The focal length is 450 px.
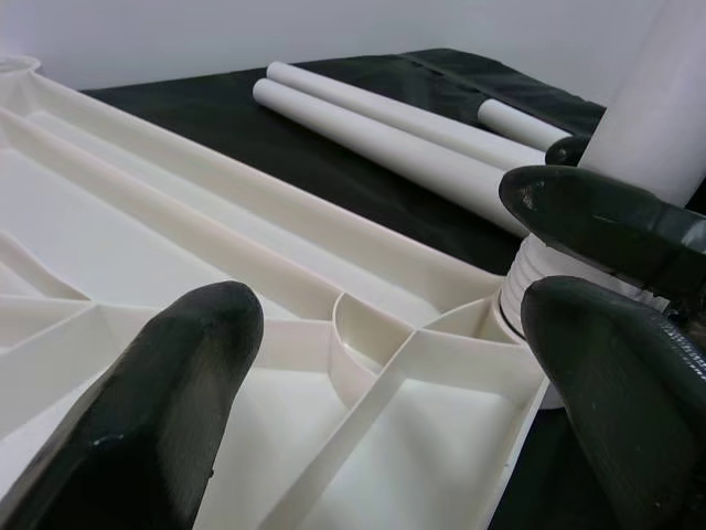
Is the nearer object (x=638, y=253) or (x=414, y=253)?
(x=638, y=253)

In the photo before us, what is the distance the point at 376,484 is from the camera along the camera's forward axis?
155 millimetres

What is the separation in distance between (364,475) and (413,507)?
1.9 cm

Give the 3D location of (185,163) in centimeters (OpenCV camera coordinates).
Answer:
(-11.6, -6.9, 30.3)

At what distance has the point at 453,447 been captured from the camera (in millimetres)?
166

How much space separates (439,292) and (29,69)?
0.365 metres

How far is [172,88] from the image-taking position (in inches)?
17.29

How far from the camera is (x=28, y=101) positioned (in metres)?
0.360

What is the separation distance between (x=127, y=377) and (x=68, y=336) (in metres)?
0.132

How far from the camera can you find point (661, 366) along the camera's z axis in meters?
0.064

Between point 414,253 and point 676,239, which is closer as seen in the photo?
point 676,239

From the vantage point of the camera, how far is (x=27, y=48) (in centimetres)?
34.9

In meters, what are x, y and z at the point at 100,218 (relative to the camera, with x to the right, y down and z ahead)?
(-0.150, -0.028, 0.261)

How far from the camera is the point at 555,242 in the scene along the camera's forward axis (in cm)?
14.6

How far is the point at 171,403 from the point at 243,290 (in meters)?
0.037

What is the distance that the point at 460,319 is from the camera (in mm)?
190

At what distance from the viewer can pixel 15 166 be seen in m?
0.297

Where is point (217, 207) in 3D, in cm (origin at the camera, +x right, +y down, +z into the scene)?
(-8.7, -3.7, 28.0)

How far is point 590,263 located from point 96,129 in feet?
1.175

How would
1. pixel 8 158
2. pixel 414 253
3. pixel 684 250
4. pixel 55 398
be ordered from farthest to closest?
pixel 8 158 → pixel 414 253 → pixel 55 398 → pixel 684 250

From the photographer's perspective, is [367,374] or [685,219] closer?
[685,219]

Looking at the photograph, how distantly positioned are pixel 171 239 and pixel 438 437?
178mm

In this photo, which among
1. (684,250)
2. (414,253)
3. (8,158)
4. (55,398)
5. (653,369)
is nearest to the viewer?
(653,369)
